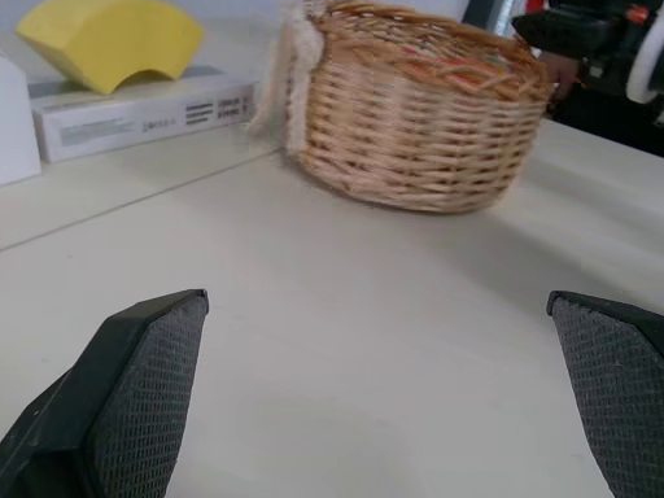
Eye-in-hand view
Input: Between the spot at pixel (601, 235) and the spot at pixel (550, 26), what's the distance in cm?
Output: Approximately 15.9 centimeters.
Input: Between the spot at pixel (110, 352) and the spot at pixel (646, 30), what's the distance in cm?
Output: Approximately 37.0 centimeters.
Input: Between the spot at pixel (436, 288) and the spot at pixel (350, 231), what's the distance in cm?
Output: Approximately 7.0 centimeters.
Input: What's the distance from my viewpoint to the spot at pixel (436, 288) in cm?
Output: Approximately 29.2 centimeters.
